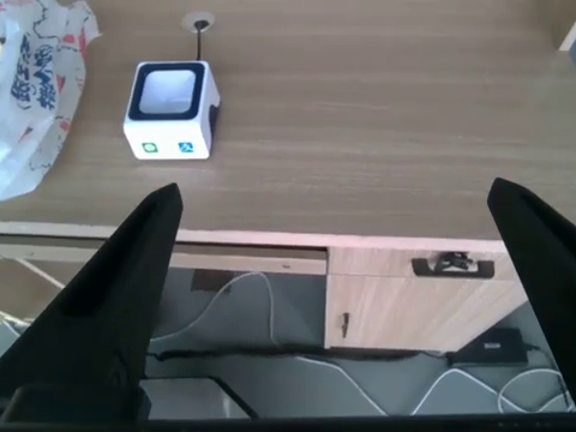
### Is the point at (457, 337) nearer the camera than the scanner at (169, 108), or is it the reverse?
The scanner at (169, 108), I think.

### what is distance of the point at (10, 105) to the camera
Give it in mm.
It's about 411 millimeters away.

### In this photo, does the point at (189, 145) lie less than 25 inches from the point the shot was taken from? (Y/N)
Y

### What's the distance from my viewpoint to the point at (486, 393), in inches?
Approximately 39.6 inches.

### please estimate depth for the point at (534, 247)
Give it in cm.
Its depth is about 9.9 centimeters.

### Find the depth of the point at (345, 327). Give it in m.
Maybe 0.779 meters.

